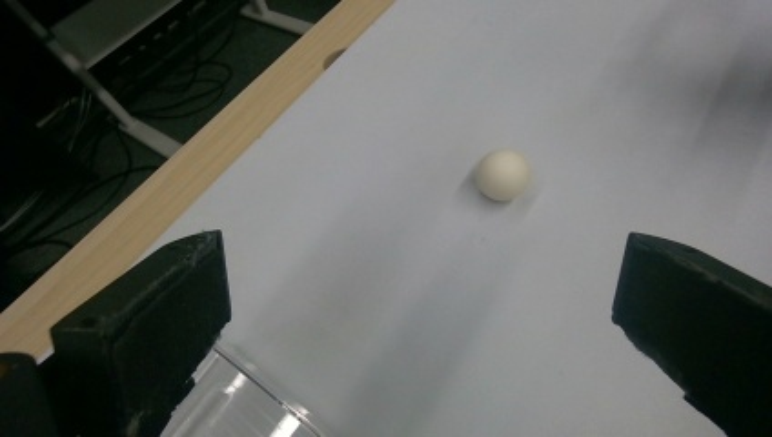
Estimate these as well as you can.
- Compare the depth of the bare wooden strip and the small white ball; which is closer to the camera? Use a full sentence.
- Between the bare wooden strip and the small white ball, the one more in the foreground is the small white ball.
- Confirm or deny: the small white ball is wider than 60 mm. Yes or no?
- No
